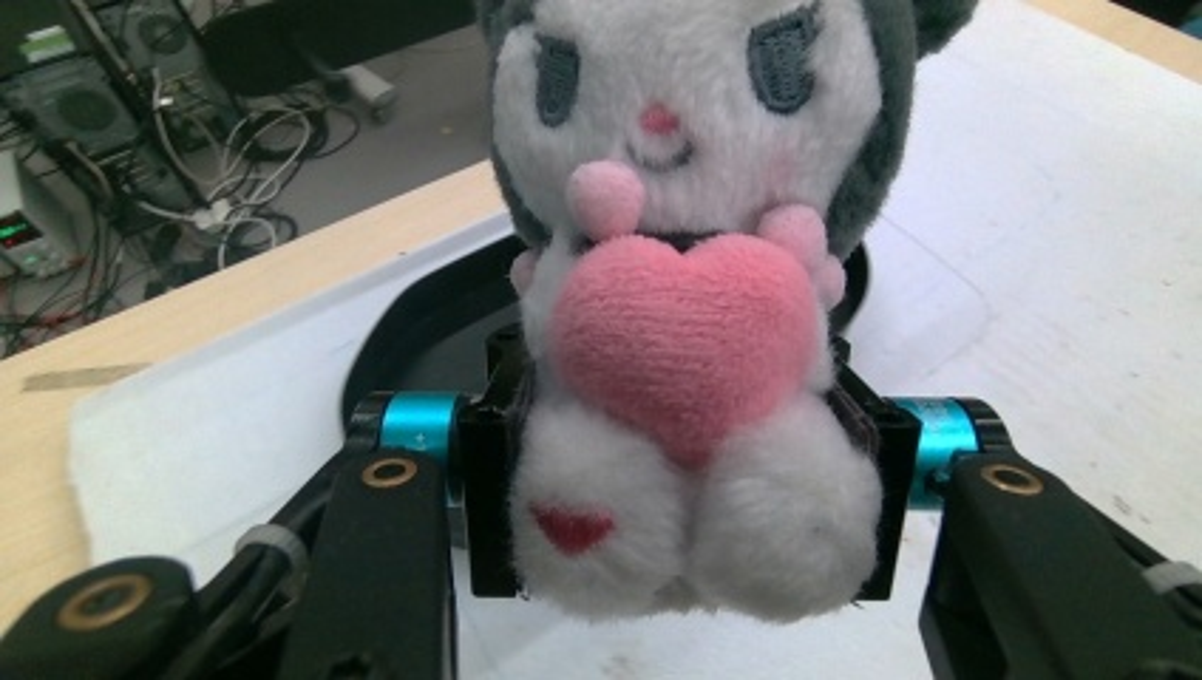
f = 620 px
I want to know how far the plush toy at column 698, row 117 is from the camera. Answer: roughly 59 millimeters
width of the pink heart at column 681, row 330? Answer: roughly 22 millimeters
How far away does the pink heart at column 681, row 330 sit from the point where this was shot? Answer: roughly 52 millimeters
